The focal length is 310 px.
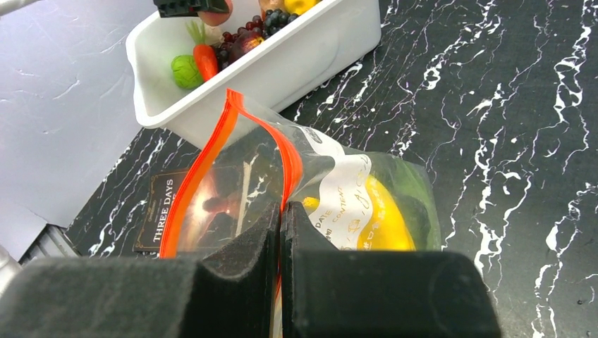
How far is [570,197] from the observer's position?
321mm

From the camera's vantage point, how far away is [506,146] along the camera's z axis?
370 millimetres

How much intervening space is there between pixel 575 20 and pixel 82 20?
81.9cm

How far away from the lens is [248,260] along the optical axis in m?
0.078

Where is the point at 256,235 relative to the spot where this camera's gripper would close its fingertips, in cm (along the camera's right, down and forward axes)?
(-0.6, 0.4, -4.9)

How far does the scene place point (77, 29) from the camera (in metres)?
0.587

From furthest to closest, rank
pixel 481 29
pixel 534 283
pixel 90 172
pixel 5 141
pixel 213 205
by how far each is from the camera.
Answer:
pixel 90 172
pixel 5 141
pixel 481 29
pixel 534 283
pixel 213 205

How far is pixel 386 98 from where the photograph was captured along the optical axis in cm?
47.1

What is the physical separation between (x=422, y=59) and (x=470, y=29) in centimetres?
8.5

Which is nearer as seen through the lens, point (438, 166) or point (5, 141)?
point (438, 166)

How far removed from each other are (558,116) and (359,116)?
246 mm

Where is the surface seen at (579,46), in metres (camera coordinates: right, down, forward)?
(0.361, -0.162, 0.391)

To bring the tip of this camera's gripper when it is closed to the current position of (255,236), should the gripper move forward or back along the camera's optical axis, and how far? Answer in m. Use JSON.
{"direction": "back", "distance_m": 0.050}

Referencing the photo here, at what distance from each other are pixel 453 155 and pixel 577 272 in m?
0.170

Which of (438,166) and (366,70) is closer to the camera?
(438,166)

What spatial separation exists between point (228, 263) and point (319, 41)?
432mm

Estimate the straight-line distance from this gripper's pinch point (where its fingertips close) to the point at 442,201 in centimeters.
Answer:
28.6

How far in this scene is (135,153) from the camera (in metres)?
0.663

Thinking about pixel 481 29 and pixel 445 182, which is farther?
pixel 481 29

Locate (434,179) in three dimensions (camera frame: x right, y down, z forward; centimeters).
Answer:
(17.0, 1.0, 38.5)

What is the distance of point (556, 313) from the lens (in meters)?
0.284

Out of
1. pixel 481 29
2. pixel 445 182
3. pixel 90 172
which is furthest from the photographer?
pixel 90 172

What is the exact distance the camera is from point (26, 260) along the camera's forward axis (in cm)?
63.9

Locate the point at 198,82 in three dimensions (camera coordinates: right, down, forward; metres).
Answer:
(-0.215, -0.191, 0.649)

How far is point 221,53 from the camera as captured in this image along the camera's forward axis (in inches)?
23.98

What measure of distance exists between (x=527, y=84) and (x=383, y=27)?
0.256 m

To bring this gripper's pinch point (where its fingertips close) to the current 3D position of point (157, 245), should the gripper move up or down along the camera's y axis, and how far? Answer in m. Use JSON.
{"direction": "down", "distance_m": 0.105}
